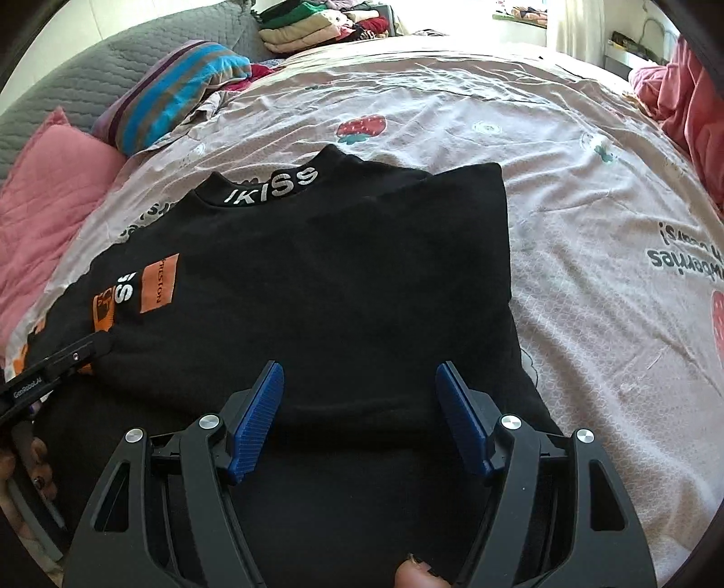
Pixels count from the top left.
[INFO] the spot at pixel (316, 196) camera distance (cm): 20.2
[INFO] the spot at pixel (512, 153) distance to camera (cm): 20.9
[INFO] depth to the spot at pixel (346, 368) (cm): 12.3
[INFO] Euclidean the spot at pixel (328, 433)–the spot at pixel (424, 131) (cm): 28.4
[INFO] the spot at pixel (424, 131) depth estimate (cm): 25.0
